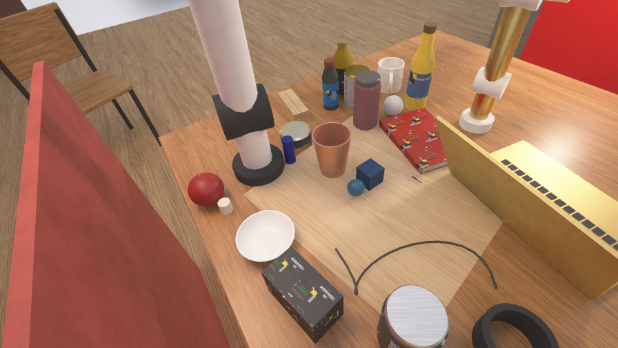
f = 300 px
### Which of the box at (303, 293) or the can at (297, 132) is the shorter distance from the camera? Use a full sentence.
Of the box at (303, 293) and the can at (297, 132), nearest the camera position is the box.

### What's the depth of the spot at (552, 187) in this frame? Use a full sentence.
From the lens, the spot at (552, 187) is about 25.1 in away.

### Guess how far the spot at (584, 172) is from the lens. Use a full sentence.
The distance between the lens and the spot at (584, 172) is 26.5 in.

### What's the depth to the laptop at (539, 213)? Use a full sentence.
The depth of the laptop at (539, 213) is 17.2 in.

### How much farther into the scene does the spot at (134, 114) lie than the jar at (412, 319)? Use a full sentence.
The front-to-back separation from the jar at (412, 319) back to the spot at (134, 114) is 77.6 in.

